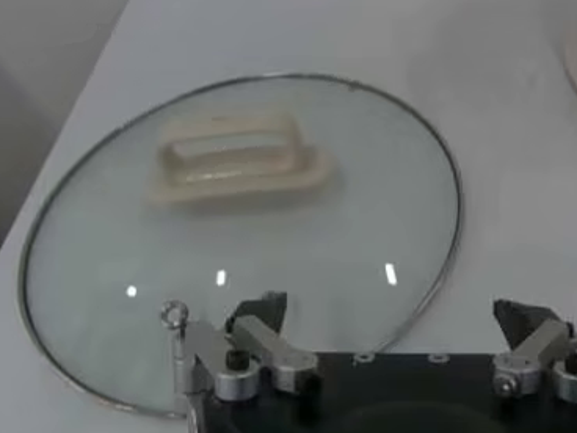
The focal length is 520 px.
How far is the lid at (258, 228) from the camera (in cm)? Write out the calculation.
True size ≈ 28.2 cm
Edge pixels: (21, 304), (456, 166)
Apparent size = √((456 − 21)² + (304 − 166)²) = 456 px
Depth = focal length × true size / apparent size = 520 × 28.2 / 456 = 32.2 cm
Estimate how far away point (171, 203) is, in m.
0.347
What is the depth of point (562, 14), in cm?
47.9
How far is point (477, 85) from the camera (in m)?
0.420
